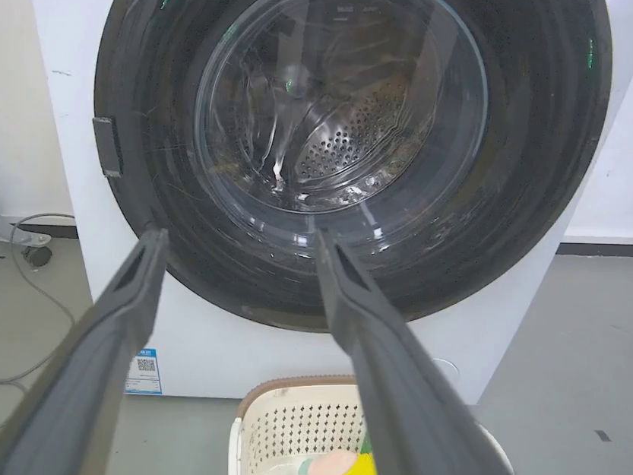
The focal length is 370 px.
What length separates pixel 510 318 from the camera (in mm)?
578

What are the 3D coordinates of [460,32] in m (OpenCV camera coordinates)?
(0.140, -0.202, 0.379)

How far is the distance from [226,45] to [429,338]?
47.7 cm

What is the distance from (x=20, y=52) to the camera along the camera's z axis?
73.0cm

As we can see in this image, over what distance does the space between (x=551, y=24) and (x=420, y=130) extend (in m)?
0.155

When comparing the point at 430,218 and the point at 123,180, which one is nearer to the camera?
the point at 123,180

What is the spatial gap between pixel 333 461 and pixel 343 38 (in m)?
0.524

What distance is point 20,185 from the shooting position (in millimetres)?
885

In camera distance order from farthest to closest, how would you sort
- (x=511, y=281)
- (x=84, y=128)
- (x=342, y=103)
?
(x=511, y=281), (x=342, y=103), (x=84, y=128)

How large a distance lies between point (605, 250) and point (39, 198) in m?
1.627

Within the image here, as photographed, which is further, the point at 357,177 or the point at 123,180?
the point at 357,177

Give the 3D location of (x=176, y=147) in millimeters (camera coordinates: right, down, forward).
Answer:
(-154, -99, 388)

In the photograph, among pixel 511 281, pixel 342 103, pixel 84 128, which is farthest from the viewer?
pixel 511 281

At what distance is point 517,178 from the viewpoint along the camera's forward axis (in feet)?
1.392

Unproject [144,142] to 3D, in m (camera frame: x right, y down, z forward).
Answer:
(-0.178, -0.098, 0.358)

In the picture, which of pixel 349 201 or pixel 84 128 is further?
pixel 349 201

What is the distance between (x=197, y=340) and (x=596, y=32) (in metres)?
0.562

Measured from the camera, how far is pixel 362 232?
501 millimetres

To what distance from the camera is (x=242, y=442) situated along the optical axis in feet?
1.481

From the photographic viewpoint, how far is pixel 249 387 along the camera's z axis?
600 mm

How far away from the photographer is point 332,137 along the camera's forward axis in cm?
45.7

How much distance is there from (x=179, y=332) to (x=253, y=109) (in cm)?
33.4

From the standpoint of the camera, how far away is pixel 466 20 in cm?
36.8
